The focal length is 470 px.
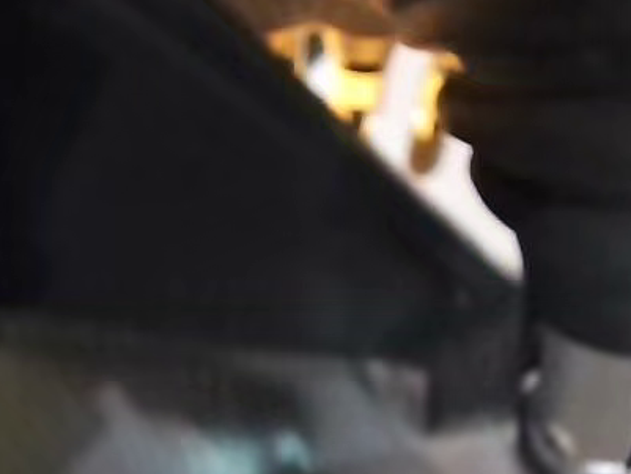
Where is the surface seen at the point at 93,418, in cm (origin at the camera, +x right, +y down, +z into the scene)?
(-5.1, 4.1, 10.4)

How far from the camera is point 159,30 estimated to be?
10.6 cm

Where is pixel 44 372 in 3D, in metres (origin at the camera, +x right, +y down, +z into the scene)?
(-0.060, 0.030, 0.101)

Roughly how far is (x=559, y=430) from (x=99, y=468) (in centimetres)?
16.5

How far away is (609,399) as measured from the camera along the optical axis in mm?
165

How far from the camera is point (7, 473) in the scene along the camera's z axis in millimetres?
89

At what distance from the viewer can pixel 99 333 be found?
0.11 m

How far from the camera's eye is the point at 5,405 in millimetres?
93

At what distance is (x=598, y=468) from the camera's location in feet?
0.61

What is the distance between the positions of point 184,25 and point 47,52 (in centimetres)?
3.0

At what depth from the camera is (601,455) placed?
0.18m

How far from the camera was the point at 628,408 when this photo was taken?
0.16 metres

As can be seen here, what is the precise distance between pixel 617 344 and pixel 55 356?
15.7 cm

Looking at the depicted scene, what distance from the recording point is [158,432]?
0.11 metres

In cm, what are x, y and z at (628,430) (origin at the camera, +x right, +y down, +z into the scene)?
(11.0, 6.9, 16.9)

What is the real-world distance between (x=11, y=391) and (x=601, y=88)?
13.5 centimetres

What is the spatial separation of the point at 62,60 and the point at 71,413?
3.01 inches
